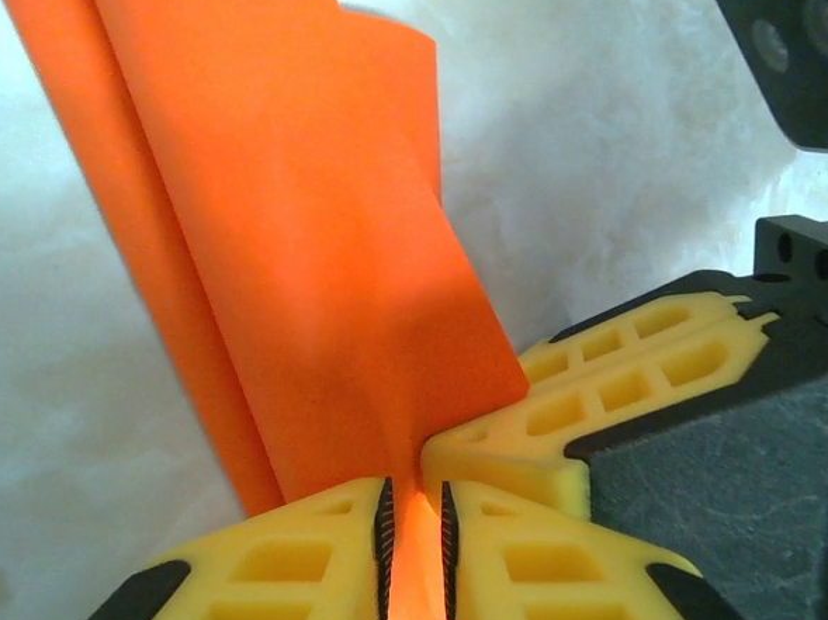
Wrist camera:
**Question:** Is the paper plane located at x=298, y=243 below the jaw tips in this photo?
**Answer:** No.

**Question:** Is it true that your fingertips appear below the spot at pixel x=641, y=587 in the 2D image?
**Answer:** No.

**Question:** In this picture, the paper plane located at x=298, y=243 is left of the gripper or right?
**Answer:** Left.

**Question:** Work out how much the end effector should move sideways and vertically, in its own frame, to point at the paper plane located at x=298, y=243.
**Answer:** Left: 0.8 inches / up: 1.7 inches.

